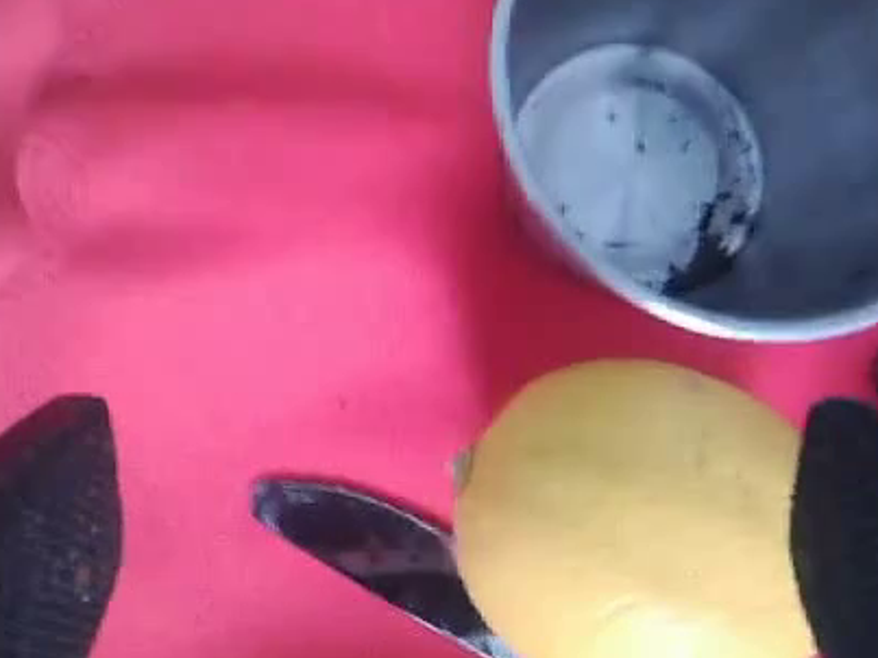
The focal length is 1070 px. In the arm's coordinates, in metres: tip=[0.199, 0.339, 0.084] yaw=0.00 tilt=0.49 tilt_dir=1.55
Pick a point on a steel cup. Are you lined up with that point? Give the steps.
Steel cup: at (763, 66)
Where the gripper would land: (444, 408)
Gap right in the image ≈ 0.063 m
Gap up in the image ≈ 0.069 m
Image right, in the arm's axes = (cos(yaw), sin(yaw)) = (cos(0.00), sin(0.00)) = (1.000, 0.000)
Image up, in the arm's axes = (-sin(yaw), cos(yaw)) = (0.000, 1.000)
Move = gap right × image right + gap up × image up = 0.063 × (1.000, 0.000) + 0.069 × (0.000, 1.000) = (0.063, 0.069) m
Goal = tip + move = (0.199, 0.339) + (0.063, 0.069) = (0.262, 0.408) m
Distance to move = √(0.063² + 0.069²) = 0.093 m
Lined up (within 0.02 m)? 0.093 ≥ 0.02, so no
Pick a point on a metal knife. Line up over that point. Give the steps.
Metal knife: at (360, 534)
Where the gripper would land: (444, 408)
Gap right in the image ≈ -0.016 m
Gap up in the image ≈ -0.024 m
Image right, in the arm's axes = (cos(yaw), sin(yaw)) = (cos(0.00), sin(0.00)) = (1.000, 0.000)
Image up, in the arm's axes = (-sin(yaw), cos(yaw)) = (0.000, 1.000)
Move = gap right × image right + gap up × image up = -0.016 × (1.000, 0.000) + (-0.024) × (0.000, 1.000) = (-0.016, -0.024) m
Goal = tip + move = (0.199, 0.339) + (-0.016, -0.024) = (0.183, 0.315) m
Distance to move = √((-0.016)² + (-0.024)²) = 0.029 m
Lined up before the move (within 0.02 m)? 0.029 ≥ 0.02, so no
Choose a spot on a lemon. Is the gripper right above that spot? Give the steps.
Lemon: at (632, 534)
Where the gripper would land: (444, 408)
Gap right in the image ≈ 0.028 m
Gap up in the image ≈ -0.014 m
Image right, in the arm's axes = (cos(yaw), sin(yaw)) = (cos(0.00), sin(0.00)) = (1.000, 0.000)
Image up, in the arm's axes = (-sin(yaw), cos(yaw)) = (0.000, 1.000)
Move = gap right × image right + gap up × image up = 0.028 × (1.000, 0.000) + (-0.014) × (0.000, 1.000) = (0.028, -0.014) m
Goal = tip + move = (0.199, 0.339) + (0.028, -0.014) = (0.227, 0.325) m
Distance to move = √(0.028² + (-0.014)²) = 0.031 m
Lined up (within 0.02 m)? 0.031 ≥ 0.02, so no
